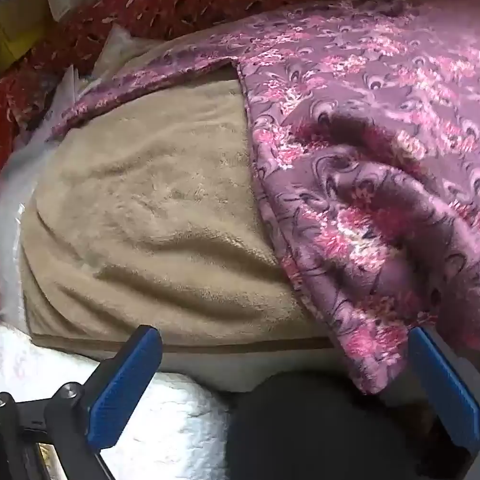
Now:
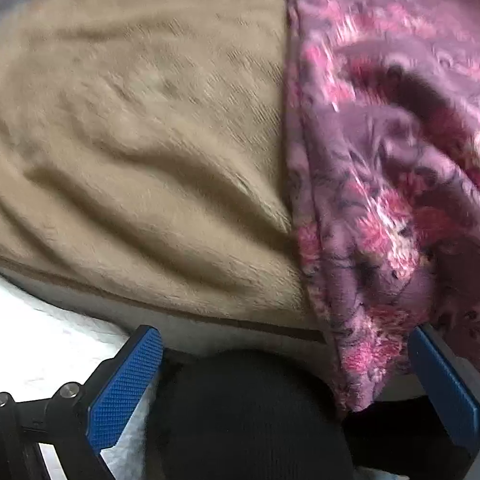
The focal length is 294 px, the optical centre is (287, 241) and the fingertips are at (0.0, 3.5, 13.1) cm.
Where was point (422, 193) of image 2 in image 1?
[371, 200]
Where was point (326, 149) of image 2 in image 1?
[279, 199]
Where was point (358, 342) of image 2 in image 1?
[351, 330]
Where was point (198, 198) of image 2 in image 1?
[214, 261]
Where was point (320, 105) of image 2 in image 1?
[268, 171]
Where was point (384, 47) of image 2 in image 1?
[312, 102]
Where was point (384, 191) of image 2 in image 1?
[342, 211]
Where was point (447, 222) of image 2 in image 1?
[398, 213]
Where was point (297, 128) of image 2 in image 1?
[261, 192]
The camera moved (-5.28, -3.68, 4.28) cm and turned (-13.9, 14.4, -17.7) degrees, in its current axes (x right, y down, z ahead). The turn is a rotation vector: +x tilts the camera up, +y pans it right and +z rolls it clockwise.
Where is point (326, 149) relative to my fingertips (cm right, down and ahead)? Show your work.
In image 1: (279, 199)
Lens distortion: small
Without the rotation = (279, 199) rotated by (13.9, -14.4, 17.7) degrees = (227, 107)
Disparity in x = 227 − 326 = -99 px
Pixels from centre = 227 − 287 = -60 px
Depth = (focal length × move right − pixels from centre × move ahead) ÷ disparity = (294 × (-5.28) − (-60) × 4.28) ÷ (-99) = (-1552.32 − (-256.8)) ÷ (-99) = -1295.52 ÷ (-99) = 13.1 cm
Right of the camera ≈ 1.8 cm
Down from the camera ≈ -4.3 cm
From the fingertips = (right, down, depth) − fingertips = (1.8, -4.3, 13.1) − (0.0, 3.5, 13.1) = (1.8, -7.8, 0.0) cm
Between the fingers? no
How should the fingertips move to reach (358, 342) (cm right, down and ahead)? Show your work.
In image 1: (351, 330)
Lens distortion: small
Without the rotation = (351, 330) rotated by (13.9, -14.4, 17.7) degrees = (258, 259)
Disparity in x = 258 − 358 = -100 px
Pixels from centre = 258 − 287 = -29 px
Depth = (focal length × move right − pixels from centre × move ahead) ÷ disparity = (294 × (-5.28) − (-29) × 4.28) ÷ (-100) = (-1552.32 − (-124.12)) ÷ (-100) = -1428.2 ÷ (-100) = 14.3 cm
Right of the camera ≈ 3.7 cm
Down from the camera ≈ 5.2 cm
From the fingertips = (right, down, depth) − fingertips = (3.7, 5.2, 14.3) − (0.0, 3.5, 13.1) = (3.7, 1.7, 1.2) cm
Between the fingers? no
